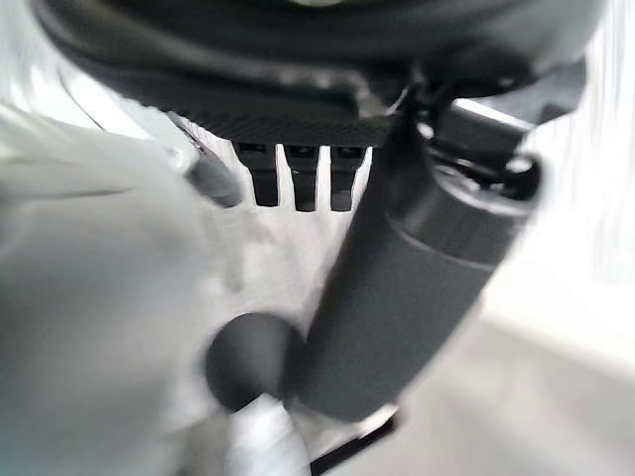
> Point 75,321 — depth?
19.6 cm
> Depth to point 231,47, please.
5.1 cm
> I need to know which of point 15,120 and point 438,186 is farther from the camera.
Point 15,120
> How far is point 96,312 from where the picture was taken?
19.3 cm
